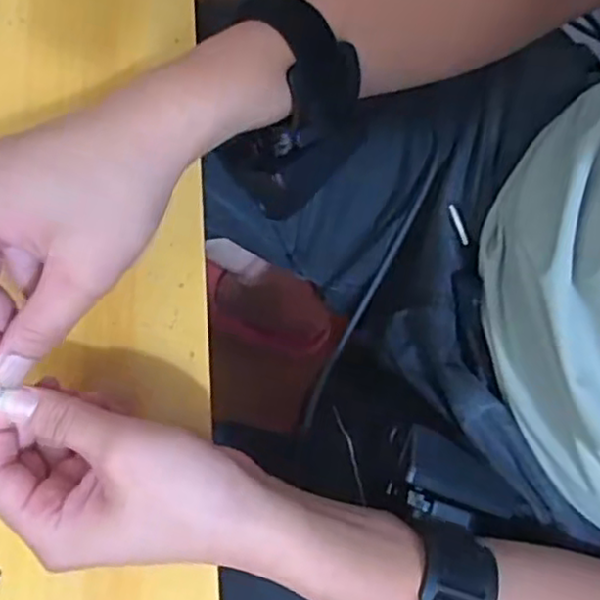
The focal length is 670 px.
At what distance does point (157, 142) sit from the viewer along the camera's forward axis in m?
0.256

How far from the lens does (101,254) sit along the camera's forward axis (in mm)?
250

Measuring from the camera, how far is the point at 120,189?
248 mm

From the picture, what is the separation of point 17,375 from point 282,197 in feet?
0.514

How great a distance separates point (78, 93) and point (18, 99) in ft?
0.112

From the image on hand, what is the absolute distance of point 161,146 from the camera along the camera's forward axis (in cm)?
25.6

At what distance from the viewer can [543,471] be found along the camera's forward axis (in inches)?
14.63

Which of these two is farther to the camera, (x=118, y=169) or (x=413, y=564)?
(x=413, y=564)

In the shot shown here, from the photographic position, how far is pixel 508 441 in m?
0.378

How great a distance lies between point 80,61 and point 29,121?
45mm

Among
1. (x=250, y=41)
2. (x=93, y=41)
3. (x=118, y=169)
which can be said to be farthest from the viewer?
(x=93, y=41)

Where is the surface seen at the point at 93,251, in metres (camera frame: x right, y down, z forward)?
(-0.079, -0.019, 0.248)

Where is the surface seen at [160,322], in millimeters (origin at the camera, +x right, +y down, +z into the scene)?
(-72, 11, 336)

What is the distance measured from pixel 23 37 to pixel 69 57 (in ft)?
0.101

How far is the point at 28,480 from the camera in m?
0.268

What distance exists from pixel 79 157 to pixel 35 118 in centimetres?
14.2

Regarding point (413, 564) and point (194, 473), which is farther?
point (413, 564)

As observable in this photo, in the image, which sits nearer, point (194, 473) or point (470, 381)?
point (194, 473)

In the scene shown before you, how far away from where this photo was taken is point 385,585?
29.2cm

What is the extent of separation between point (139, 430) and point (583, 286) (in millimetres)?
212

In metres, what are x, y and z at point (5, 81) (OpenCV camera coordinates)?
(-0.166, -0.123, 0.358)

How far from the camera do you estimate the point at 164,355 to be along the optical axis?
0.332 m

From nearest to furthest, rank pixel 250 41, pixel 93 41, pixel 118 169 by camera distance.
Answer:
pixel 118 169, pixel 250 41, pixel 93 41
